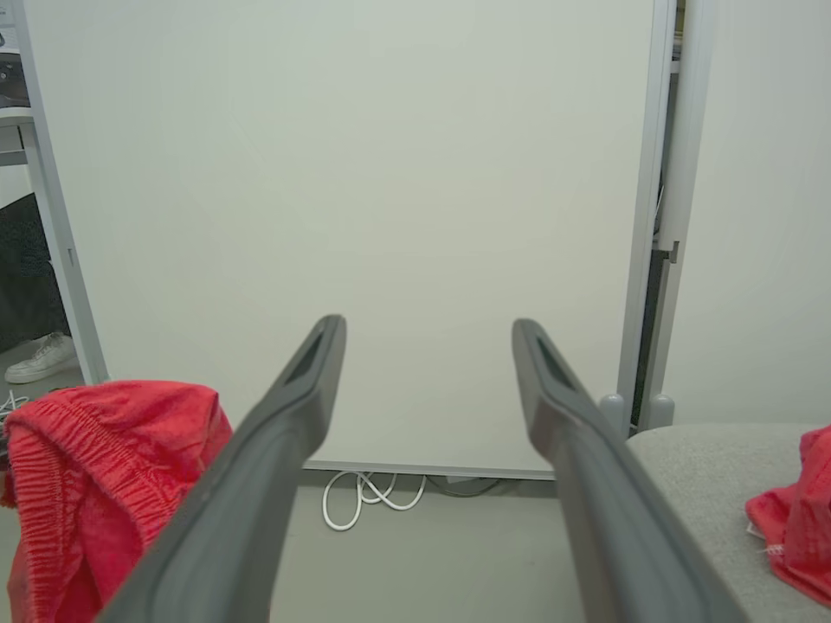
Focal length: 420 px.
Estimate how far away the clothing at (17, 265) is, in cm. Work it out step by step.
Physical size ≈ 43.4 cm
Opposite edges: (1, 208), (37, 337)
Apparent size = sqrt((37 - 1)^2 + (337 - 208)^2) = 134 px
Depth = focal length * physical size / apparent size = 420 * 43.4 / 134 = 136.0 cm
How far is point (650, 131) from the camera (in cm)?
58.6
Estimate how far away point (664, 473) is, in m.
0.389
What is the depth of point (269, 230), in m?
0.696
